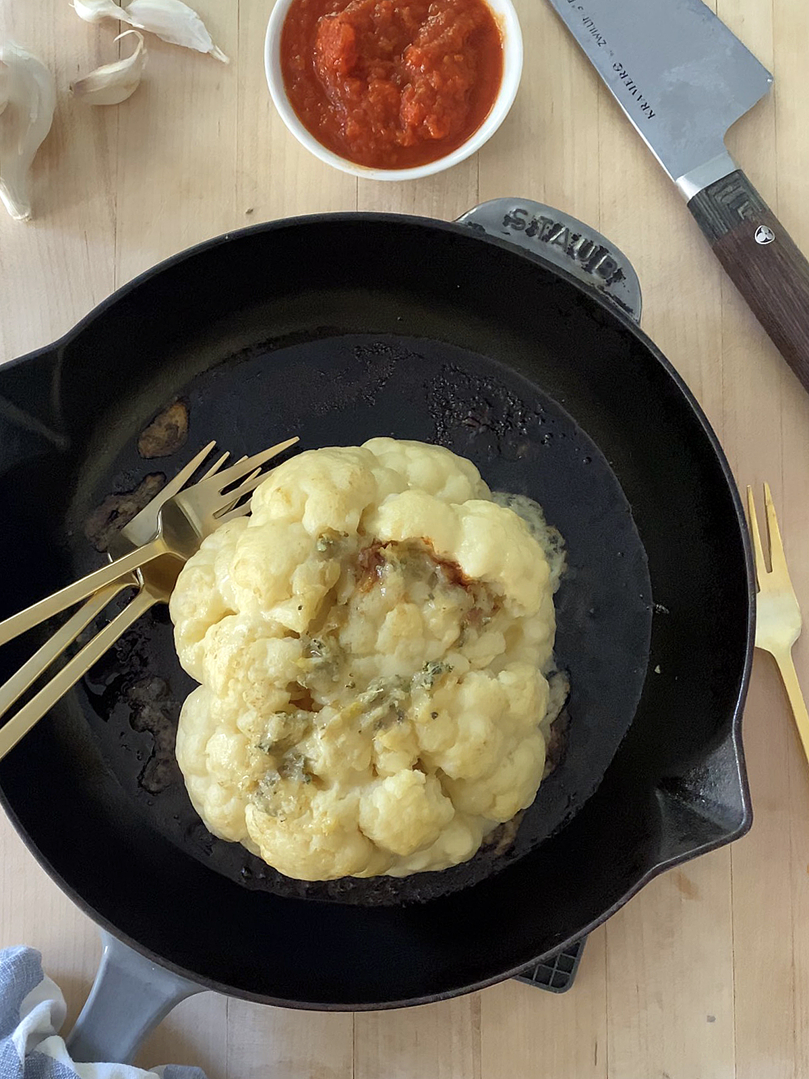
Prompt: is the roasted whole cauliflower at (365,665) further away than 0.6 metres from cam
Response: No

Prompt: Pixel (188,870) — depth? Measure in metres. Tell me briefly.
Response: Somewhere near 0.518 metres.

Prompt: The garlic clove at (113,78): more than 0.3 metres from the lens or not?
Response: Yes

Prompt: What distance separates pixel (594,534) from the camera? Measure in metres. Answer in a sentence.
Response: The camera is 0.528 metres from pixel (594,534).

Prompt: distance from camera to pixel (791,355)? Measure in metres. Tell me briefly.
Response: Somewhere near 0.521 metres.

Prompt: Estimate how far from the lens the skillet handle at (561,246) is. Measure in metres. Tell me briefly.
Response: 0.511 metres or so.

